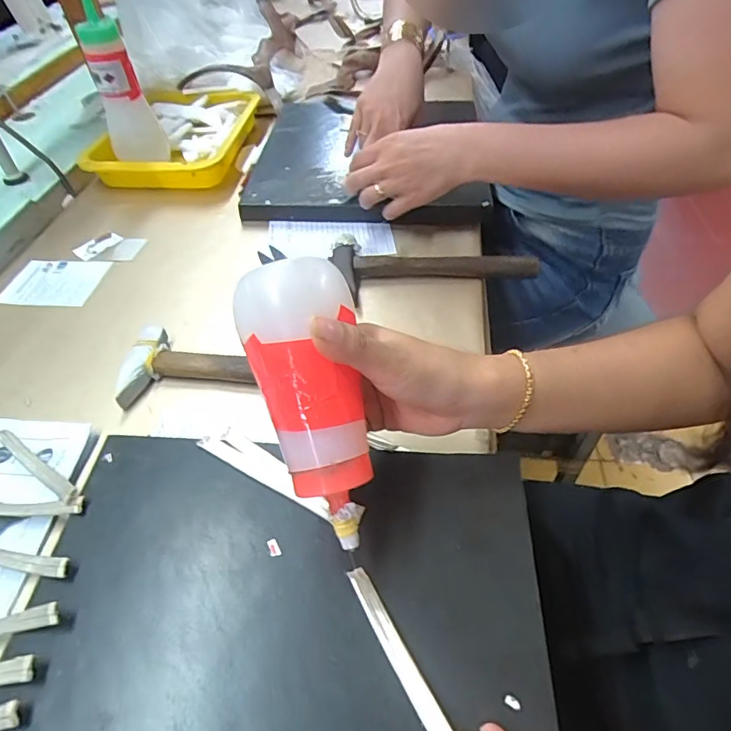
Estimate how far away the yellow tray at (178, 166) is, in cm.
71.8
